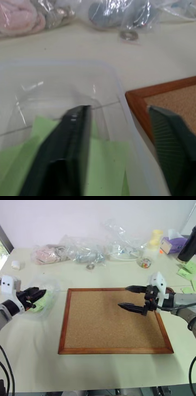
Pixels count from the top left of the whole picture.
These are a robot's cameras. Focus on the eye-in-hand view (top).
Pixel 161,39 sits forty centimetres from the camera.
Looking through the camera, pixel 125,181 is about sixteen centimetres away.
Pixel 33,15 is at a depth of thirty-three centimetres.
